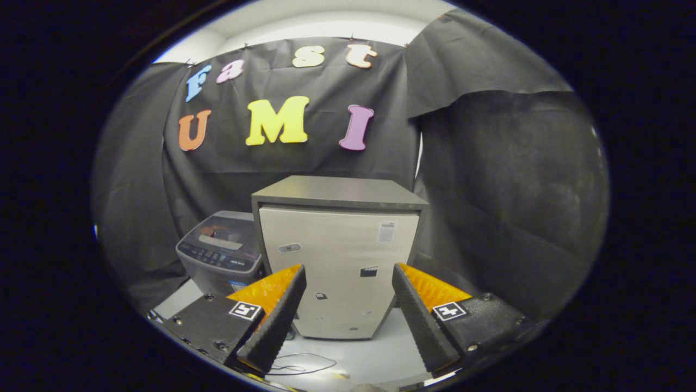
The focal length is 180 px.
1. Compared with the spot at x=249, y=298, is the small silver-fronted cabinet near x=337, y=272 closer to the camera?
No
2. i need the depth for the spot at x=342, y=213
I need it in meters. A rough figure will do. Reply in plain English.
Its depth is about 0.33 meters.
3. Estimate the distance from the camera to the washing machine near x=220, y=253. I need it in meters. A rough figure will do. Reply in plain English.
The depth is 0.42 meters.
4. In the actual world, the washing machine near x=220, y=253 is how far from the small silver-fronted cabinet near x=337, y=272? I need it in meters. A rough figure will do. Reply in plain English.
Around 0.41 meters.
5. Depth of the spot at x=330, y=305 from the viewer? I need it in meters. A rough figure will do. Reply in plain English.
Its depth is about 0.40 meters.
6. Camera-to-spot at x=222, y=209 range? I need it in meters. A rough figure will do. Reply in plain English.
Estimated at 0.90 meters.
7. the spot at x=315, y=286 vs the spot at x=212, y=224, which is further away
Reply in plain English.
The spot at x=212, y=224 is farther.
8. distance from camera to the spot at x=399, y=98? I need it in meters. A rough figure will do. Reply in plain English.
The spot at x=399, y=98 sits about 0.81 meters away.
